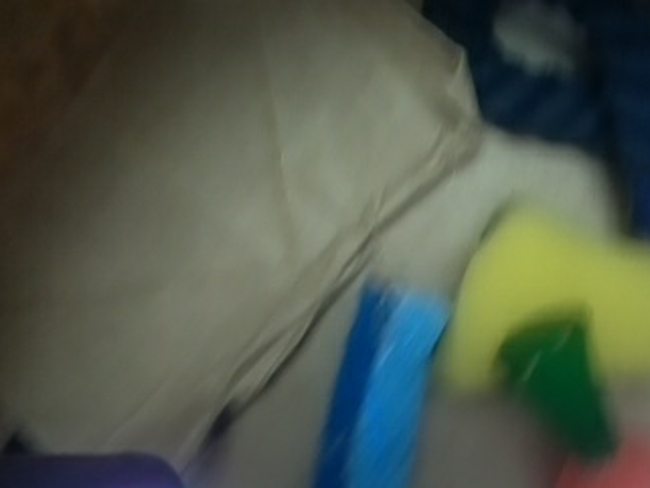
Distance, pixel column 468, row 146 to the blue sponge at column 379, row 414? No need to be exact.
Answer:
7 centimetres
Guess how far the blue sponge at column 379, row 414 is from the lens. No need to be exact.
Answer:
15 centimetres
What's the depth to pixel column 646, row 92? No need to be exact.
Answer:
13 centimetres
